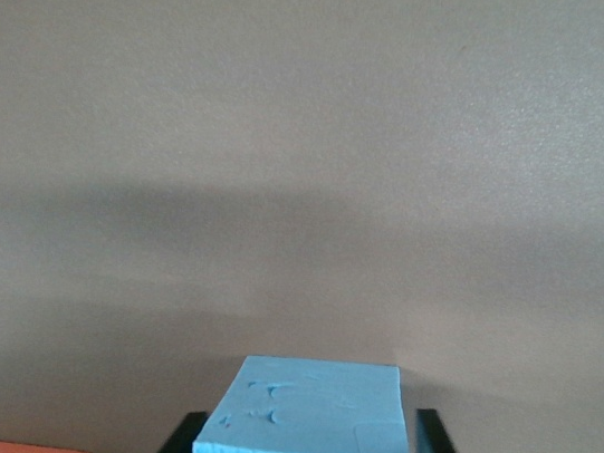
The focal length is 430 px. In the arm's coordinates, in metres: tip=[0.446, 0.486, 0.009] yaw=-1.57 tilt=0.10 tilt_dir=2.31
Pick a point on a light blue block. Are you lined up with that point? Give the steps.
Light blue block: at (299, 443)
Going straight down, the gripper lands at: (312, 424)
Gap right in the image ≈ 0.003 m
Gap up in the image ≈ 0.021 m (measured in the arm's xy plane; from this camera angle, the point appears below the landing spot)
Image right, in the arm's axes = (cos(yaw), sin(yaw)) = (cos(-1.57), sin(-1.57)) = (0.001, -1.000)
Image up, in the arm's axes = (-sin(yaw), cos(yaw)) = (1.000, 0.001)
Move = gap right * image right + gap up * image up = 0.003 * (0.001, -1.000) + 0.021 * (1.000, 0.001) = (0.021, -0.003) m
Target = tip + move = (0.446, 0.486) + (0.021, -0.003) = (0.467, 0.483) m
Length of the move = sqrt(0.021^2 + (-0.003)^2) = 0.021 m
Lined up (within 0.02 m)? 0.021 >= 0.02, so no
